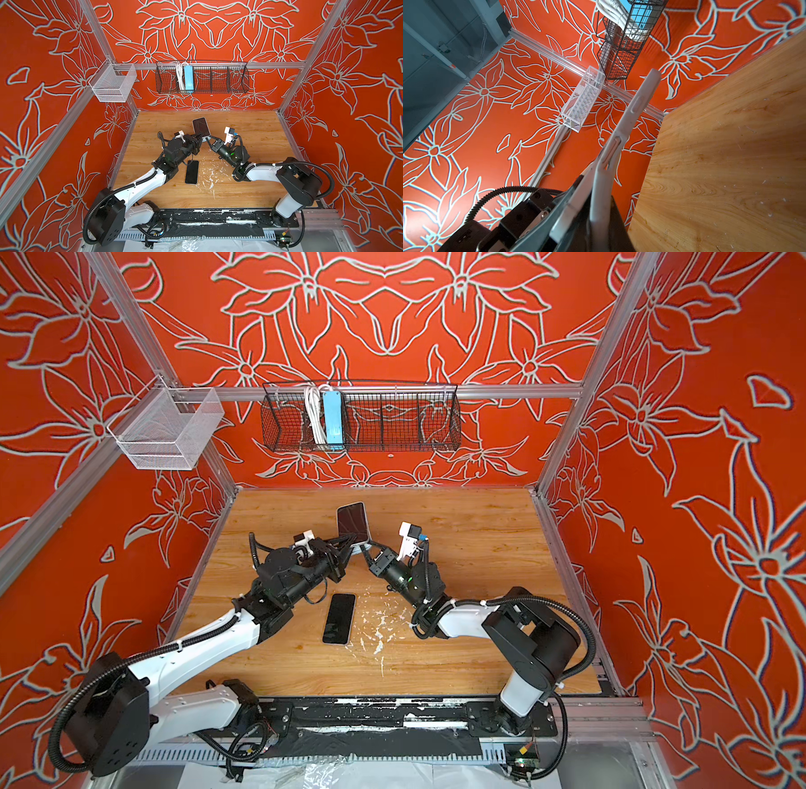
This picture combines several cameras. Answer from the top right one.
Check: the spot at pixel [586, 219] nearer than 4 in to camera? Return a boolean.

True

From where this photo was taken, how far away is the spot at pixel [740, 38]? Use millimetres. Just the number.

366

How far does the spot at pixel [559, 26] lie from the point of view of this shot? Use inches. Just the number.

24.0

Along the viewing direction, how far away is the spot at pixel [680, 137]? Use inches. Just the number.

20.2

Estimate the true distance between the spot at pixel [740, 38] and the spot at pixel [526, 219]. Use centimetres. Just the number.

57.6

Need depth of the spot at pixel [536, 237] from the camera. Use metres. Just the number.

0.100

